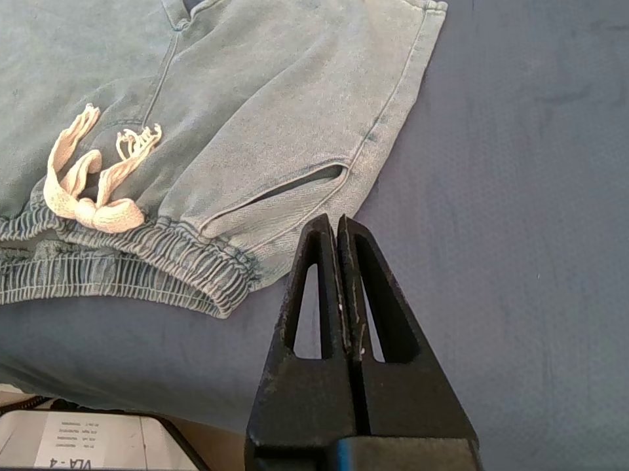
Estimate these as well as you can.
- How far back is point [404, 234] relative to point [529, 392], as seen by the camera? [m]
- 0.048 m
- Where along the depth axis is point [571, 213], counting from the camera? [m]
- 0.357 m
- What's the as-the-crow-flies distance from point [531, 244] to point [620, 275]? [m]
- 0.067 m
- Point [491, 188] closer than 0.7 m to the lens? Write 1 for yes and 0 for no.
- 1
